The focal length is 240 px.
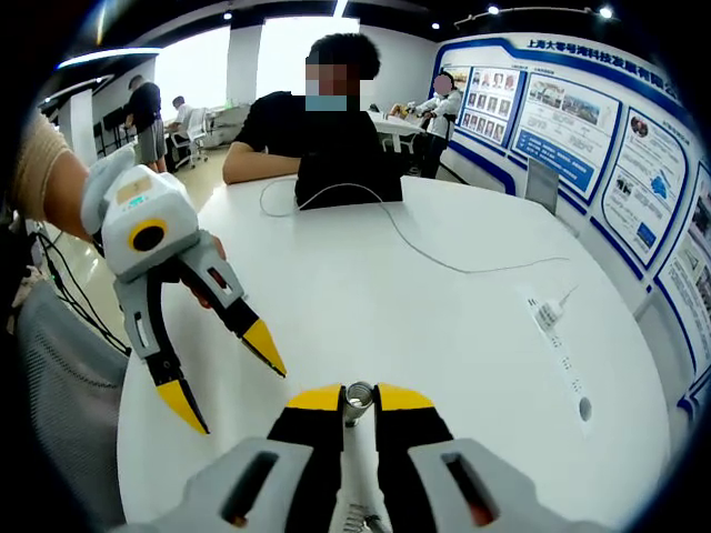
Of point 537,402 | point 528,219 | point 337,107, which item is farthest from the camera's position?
point 528,219

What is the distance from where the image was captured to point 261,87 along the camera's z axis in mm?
2779

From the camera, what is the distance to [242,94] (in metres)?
2.788

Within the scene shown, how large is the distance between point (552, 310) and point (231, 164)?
0.709m

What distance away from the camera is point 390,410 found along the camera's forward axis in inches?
3.07

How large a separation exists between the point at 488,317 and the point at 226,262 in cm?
31.5

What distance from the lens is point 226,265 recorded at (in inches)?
6.31

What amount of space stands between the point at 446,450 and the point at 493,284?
1.139ft

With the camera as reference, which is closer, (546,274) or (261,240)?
(261,240)

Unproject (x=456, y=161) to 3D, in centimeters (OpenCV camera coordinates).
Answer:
(143.0, -167.9, 297.5)

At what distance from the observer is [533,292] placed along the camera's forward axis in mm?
335

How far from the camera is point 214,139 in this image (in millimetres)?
3149

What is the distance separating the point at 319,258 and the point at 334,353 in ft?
0.489

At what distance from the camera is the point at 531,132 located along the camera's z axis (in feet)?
5.093

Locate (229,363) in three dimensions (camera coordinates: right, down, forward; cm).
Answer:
(-13.2, 9.1, 19.9)

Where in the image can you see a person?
(323, 146)

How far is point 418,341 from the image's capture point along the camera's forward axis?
9.82 inches

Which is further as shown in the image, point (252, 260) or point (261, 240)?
point (261, 240)
